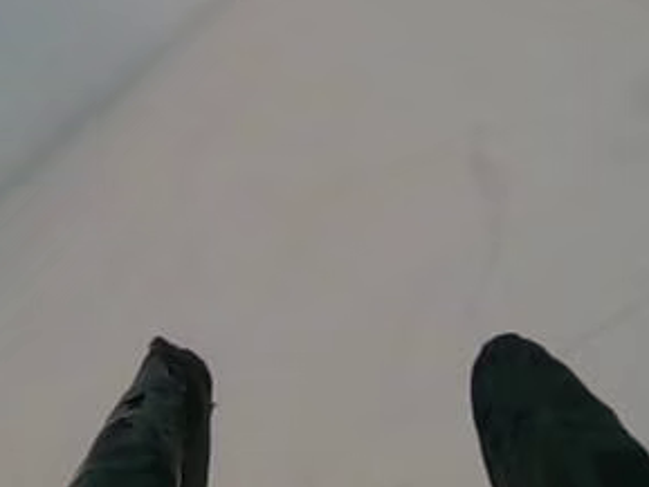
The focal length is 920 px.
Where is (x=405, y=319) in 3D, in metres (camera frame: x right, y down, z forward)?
(0.030, 0.030, 0.357)

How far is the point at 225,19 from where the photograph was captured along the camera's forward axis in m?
0.856

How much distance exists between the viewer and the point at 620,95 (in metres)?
0.363

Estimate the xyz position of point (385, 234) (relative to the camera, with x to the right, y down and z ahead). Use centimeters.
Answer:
(2.6, -0.3, 40.8)

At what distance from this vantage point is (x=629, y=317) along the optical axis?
0.284 meters

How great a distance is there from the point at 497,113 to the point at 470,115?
0.060 ft

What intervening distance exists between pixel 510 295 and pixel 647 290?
51 mm

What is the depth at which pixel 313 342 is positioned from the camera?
38.8 centimetres

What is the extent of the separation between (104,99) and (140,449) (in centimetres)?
92.8

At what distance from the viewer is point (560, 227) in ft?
1.092

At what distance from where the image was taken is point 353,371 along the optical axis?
355 millimetres

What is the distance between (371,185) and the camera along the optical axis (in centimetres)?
44.8

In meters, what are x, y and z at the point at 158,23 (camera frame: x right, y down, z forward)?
(-0.170, -0.223, 0.940)

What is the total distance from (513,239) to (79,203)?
496mm

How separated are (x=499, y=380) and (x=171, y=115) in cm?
67.9

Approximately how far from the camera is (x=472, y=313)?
333 millimetres

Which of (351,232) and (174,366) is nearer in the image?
(174,366)

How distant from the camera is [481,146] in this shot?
15.92 inches

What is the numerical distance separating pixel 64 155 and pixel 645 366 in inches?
29.47
